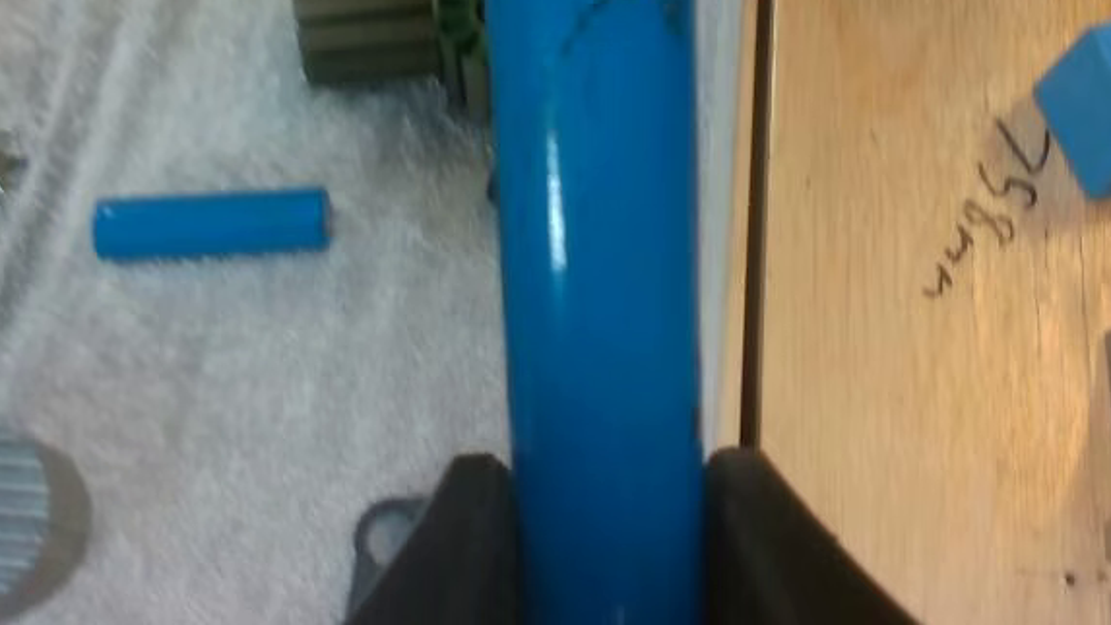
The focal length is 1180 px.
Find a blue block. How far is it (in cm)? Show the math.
Pixel: (1100, 101)
Opposite edges: (1092, 28), (1092, 197)
Size in pixels = 197 - 28 = 169 px
Real size ≈ 5.2 cm
Distance from the camera = focal length · real size / size in pixels = 1180 · 5.2 / 169 = 36.3 cm
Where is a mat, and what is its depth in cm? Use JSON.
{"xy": [202, 363], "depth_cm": 33.4}
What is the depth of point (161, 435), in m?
0.33
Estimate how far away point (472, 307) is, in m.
0.34
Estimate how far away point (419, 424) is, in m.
0.33
